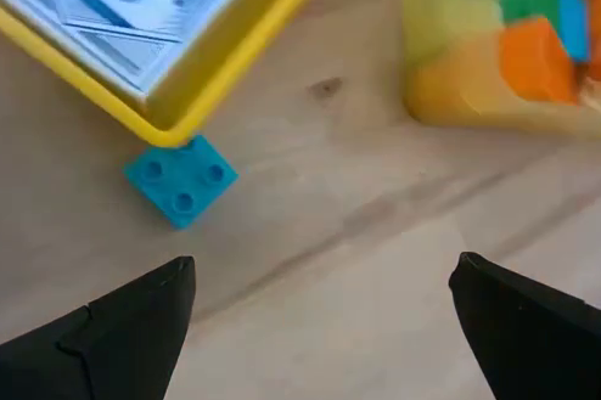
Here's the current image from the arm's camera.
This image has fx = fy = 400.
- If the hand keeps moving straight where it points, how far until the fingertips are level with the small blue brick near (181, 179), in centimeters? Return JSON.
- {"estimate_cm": 4.8}
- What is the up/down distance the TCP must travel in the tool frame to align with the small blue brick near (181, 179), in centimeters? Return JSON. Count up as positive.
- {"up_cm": 1.2}
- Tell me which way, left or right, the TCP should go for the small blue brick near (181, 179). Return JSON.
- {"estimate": "left"}
